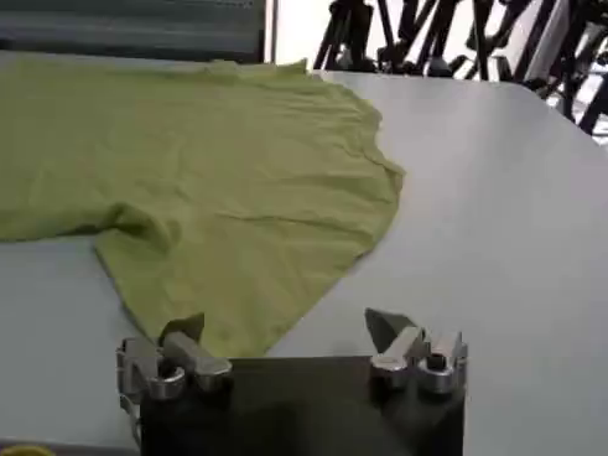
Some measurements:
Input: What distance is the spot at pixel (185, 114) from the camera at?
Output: Somewhere near 0.483m.
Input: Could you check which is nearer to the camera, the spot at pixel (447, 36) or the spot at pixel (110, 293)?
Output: The spot at pixel (110, 293) is closest.
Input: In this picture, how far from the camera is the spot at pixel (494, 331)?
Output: 0.265m or so.
